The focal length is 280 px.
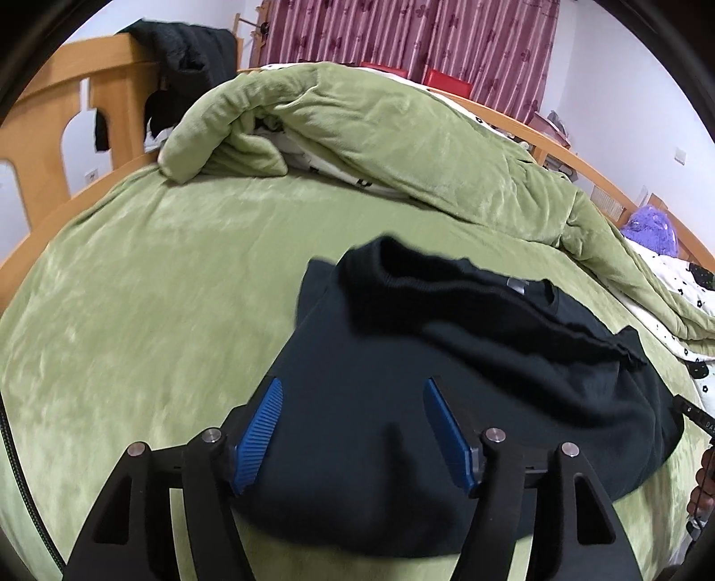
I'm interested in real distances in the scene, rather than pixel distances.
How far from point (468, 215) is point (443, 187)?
75 mm

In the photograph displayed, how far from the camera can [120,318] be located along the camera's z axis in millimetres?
209

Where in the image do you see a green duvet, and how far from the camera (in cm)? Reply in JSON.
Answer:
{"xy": [379, 134], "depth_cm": 43.4}

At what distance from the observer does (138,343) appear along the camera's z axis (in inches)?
7.73

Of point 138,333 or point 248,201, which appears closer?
point 138,333

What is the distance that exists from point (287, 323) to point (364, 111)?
430 mm

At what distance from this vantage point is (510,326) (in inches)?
7.77

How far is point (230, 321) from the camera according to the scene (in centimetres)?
23.5

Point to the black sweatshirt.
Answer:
(402,402)

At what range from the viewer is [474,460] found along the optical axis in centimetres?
6.5

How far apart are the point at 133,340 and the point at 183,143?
1.239 ft

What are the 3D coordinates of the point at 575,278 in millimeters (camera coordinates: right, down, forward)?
(471, -69, 439)

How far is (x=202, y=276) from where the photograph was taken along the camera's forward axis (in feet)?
0.880

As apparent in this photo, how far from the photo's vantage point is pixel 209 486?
0.052m

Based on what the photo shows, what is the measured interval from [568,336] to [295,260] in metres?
0.300

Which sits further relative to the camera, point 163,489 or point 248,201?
point 248,201

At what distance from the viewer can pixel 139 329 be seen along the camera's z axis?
20.7cm

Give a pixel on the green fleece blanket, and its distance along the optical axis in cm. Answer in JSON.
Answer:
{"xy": [156, 291], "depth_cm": 24.4}

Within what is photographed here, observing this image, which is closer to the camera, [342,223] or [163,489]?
[163,489]

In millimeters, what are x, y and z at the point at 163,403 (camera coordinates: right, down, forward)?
(-147, 71, 167)
